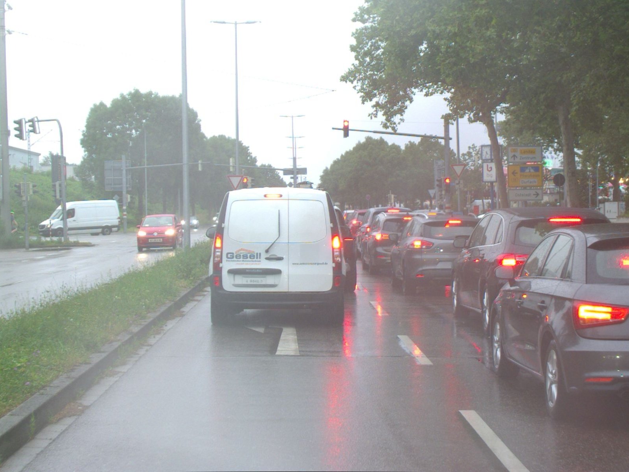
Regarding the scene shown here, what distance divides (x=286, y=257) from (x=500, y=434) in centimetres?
792

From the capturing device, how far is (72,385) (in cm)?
1048

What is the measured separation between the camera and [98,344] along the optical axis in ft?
41.7

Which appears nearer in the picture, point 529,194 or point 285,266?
point 285,266

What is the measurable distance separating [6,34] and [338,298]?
169 feet

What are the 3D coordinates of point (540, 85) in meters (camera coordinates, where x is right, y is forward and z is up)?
(8.40, 50.27, 5.56)

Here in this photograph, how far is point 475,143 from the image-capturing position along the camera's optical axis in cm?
6819

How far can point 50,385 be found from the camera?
10.2 metres

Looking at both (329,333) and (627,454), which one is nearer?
(627,454)

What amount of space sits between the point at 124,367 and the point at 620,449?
5310mm

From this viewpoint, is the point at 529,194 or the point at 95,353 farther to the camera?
the point at 529,194

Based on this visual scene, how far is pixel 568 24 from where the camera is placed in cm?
3380

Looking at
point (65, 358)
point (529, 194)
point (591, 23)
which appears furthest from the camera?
point (529, 194)

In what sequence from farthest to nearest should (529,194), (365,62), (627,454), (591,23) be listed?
(365,62), (529,194), (591,23), (627,454)

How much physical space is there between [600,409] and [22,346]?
18.8 ft

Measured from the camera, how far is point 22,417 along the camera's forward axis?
8.80 m

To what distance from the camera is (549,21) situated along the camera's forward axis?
29.0 m

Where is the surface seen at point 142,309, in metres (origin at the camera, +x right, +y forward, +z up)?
(-2.14, 16.81, -0.92)

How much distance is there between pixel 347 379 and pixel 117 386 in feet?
19.9

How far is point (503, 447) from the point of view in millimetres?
8773

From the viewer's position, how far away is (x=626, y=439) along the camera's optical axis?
9.11 metres

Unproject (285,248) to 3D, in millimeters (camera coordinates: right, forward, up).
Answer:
(-361, 17035, -158)

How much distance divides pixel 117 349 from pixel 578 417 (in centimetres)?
537
